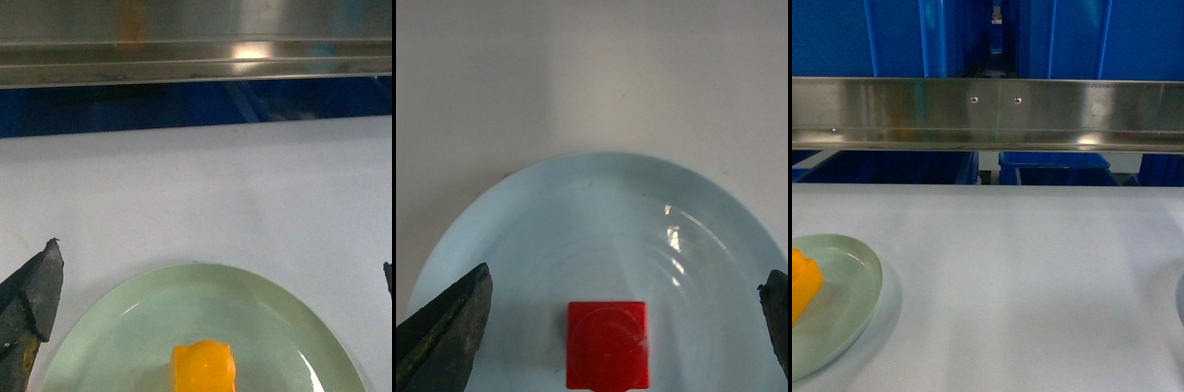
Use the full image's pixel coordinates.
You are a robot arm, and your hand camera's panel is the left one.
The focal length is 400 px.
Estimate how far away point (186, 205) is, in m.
0.325
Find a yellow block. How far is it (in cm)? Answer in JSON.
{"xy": [203, 373], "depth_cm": 18.8}
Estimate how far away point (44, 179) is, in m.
0.327
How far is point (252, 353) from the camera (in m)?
0.249
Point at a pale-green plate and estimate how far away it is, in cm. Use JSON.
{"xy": [111, 327], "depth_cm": 24.5}
